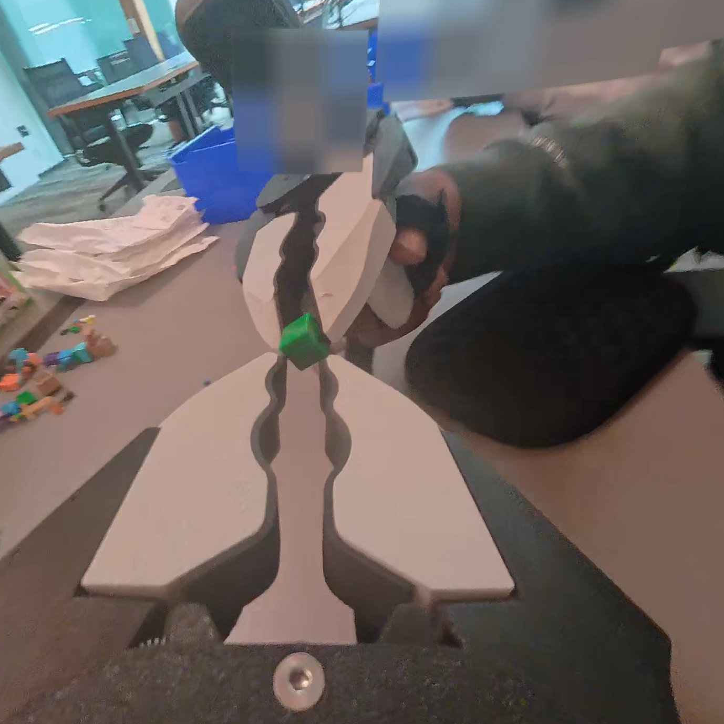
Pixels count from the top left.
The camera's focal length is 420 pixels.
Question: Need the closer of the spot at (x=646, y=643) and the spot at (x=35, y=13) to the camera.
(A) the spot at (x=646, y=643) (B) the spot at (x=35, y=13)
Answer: (A)

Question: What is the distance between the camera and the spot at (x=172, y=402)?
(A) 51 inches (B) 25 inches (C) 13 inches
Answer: (C)

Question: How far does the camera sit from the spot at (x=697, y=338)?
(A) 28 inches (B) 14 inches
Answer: (B)

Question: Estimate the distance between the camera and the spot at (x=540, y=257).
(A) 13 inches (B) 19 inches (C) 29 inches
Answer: (A)

